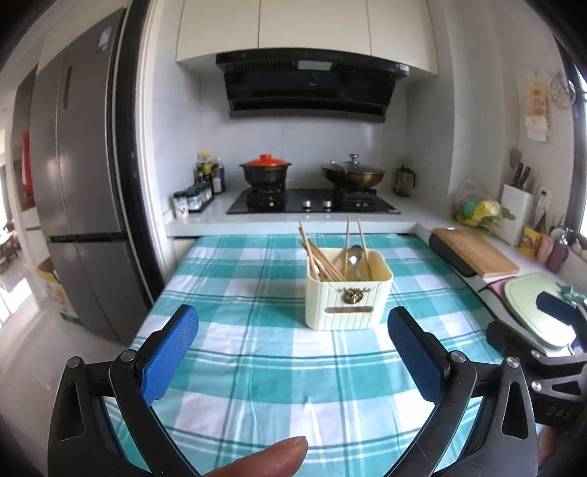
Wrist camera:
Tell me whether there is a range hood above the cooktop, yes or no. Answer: Yes, there is a range hood above the cooktop.
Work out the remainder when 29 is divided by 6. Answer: The remainder is 5.
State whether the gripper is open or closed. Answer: The gripper is open.
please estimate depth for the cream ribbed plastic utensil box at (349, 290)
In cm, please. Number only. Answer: 39
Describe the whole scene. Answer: This is a kitchen with a teal and white checked surface in front of the gripper, holding a cream container of utensils. Behind it, a counter has a black cooktop with two pots under a dark range hood. A tall grey refrigerator stands on the left, and boards, bottles and other kitchen items sit on the right.
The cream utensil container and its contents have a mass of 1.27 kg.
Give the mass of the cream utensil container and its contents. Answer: The container and its contents have a mass of 1.27 kg.
